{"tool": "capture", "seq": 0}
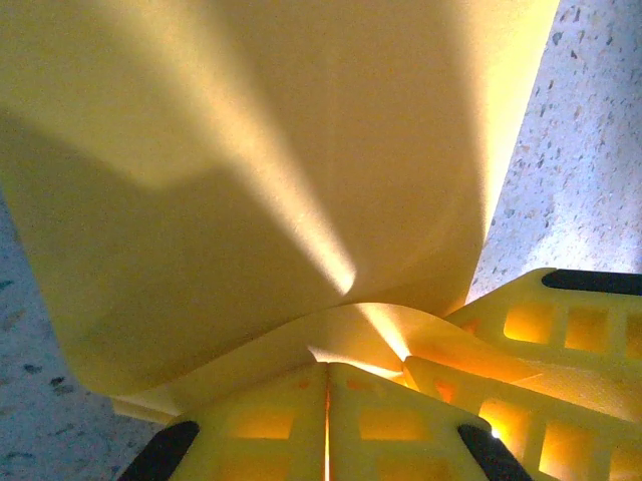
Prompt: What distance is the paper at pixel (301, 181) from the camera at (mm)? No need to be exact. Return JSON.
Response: {"answer_mm": 71}

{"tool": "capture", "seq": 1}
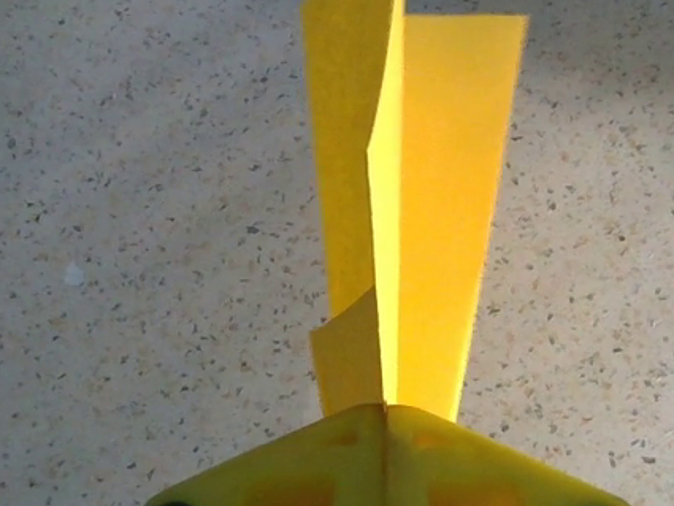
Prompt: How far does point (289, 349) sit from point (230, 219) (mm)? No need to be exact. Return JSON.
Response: {"answer_mm": 57}

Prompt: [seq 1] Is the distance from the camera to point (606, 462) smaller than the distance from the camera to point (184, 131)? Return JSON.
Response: {"answer": true}

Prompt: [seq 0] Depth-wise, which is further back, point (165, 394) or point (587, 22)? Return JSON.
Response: {"answer": "point (587, 22)"}

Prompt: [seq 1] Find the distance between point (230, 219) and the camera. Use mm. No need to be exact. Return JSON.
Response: {"answer_mm": 246}

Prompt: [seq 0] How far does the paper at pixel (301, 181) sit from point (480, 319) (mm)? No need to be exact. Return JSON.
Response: {"answer_mm": 62}

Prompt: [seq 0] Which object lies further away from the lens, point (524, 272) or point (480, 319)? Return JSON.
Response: {"answer": "point (524, 272)"}

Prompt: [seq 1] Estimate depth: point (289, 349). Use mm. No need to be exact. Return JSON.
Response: {"answer_mm": 228}

